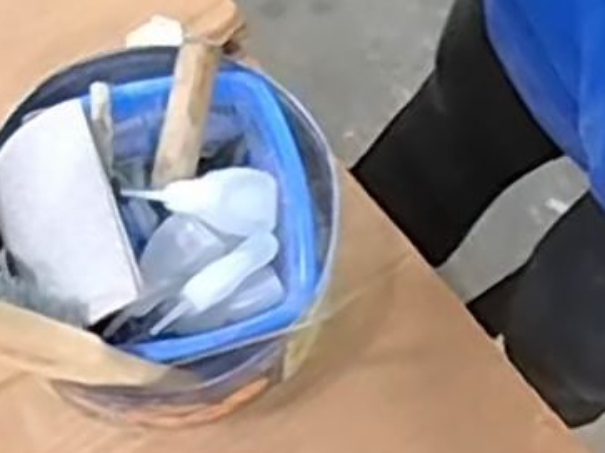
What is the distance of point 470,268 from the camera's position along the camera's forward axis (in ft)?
4.660

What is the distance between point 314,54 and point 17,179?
91.5 centimetres

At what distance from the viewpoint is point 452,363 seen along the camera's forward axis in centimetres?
65.2

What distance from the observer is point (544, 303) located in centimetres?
76.7

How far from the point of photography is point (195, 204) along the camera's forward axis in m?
0.604

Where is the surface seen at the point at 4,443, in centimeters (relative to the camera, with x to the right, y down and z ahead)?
(-16.2, 11.8, 62.7)

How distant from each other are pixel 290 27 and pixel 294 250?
91.1 centimetres

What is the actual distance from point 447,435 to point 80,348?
0.225m

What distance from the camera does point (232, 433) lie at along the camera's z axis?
0.627 metres

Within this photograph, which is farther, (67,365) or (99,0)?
(99,0)

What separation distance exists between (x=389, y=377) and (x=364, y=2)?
917 millimetres

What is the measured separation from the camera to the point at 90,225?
0.552m

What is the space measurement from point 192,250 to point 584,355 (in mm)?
260

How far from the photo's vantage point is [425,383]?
64.8 centimetres

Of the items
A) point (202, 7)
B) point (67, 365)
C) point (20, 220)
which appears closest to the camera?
point (67, 365)

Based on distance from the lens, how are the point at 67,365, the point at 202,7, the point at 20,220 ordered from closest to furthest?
1. the point at 67,365
2. the point at 20,220
3. the point at 202,7

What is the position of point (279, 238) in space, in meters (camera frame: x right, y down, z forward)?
(-0.012, 0.007, 0.615)

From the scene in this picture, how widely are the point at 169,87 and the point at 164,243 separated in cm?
8.2

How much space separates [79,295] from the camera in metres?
0.543

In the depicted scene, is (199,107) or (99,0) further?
(99,0)

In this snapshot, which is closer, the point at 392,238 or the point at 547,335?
the point at 392,238

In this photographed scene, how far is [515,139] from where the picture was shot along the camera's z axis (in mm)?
939

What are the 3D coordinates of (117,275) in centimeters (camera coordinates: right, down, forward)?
(-8.5, 2.3, 53.8)
